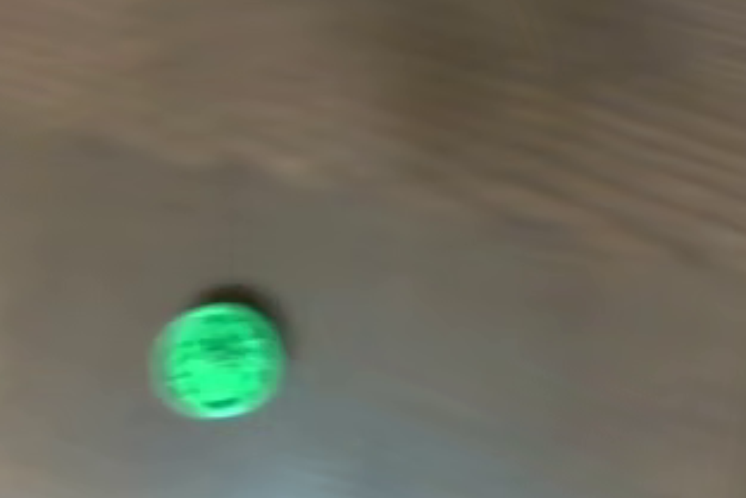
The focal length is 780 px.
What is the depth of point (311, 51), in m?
0.38
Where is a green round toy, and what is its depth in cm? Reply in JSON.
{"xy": [218, 353], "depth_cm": 35.3}
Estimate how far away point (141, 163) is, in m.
0.38
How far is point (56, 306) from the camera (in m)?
0.38
